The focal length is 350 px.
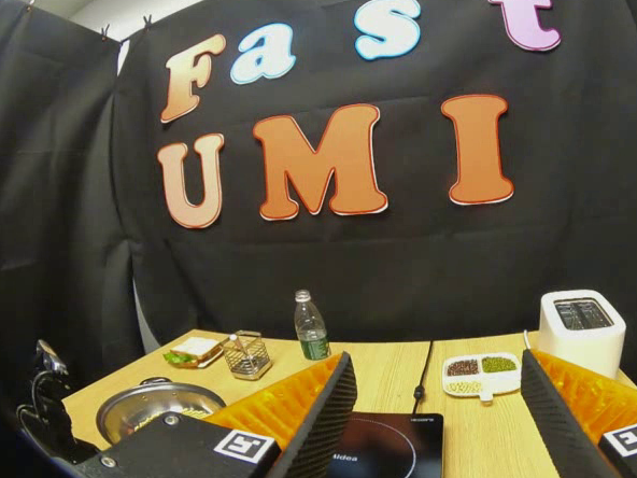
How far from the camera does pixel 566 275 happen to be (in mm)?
683

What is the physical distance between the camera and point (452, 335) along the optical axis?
816 mm

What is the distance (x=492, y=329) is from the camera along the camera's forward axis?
0.77 meters

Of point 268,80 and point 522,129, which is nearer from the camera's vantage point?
point 522,129

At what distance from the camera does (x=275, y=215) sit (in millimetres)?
940

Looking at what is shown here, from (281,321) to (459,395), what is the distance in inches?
23.54

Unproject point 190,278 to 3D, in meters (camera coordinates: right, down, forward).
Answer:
(-0.425, 0.147, 1.071)

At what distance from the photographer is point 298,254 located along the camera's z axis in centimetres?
94.0

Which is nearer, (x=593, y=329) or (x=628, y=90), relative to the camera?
(x=593, y=329)

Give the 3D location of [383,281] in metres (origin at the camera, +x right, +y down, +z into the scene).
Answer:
(0.162, 0.124, 0.864)

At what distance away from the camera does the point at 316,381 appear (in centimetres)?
13.2

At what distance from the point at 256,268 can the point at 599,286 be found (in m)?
0.94

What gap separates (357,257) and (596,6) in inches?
43.87

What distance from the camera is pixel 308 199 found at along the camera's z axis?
2.949 ft

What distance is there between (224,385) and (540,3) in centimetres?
139.6

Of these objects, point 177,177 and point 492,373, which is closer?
point 492,373

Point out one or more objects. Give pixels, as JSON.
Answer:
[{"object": "pot", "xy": [155, 406]}, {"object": "cord", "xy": [421, 371]}]

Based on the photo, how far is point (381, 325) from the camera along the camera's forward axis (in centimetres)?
88.8
